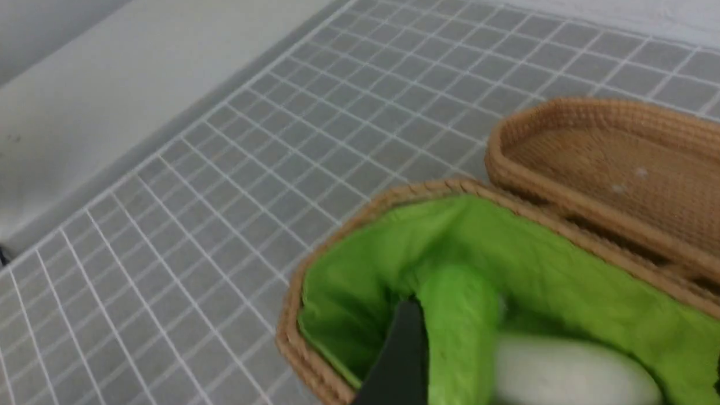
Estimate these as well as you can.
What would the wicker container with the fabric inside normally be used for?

It is normally used for holding, storing or carrying things.

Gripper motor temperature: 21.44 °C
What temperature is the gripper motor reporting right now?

The gripper motor is reporting 21.44 °C.

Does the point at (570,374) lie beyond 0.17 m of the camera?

Yes.

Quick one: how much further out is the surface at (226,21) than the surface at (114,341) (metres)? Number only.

0.311

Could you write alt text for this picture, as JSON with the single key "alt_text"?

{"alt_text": "A green-lined wicker basket holding a green object and a white object, beside another woven piece on a grey tiled surface."}

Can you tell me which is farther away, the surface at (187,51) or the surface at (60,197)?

surface at (187,51)

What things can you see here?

I can see a woven basket with a green lining, a blurry green object and a rounded white object inside it, another woven wicker piece, and a grey tiled surface with white lines.

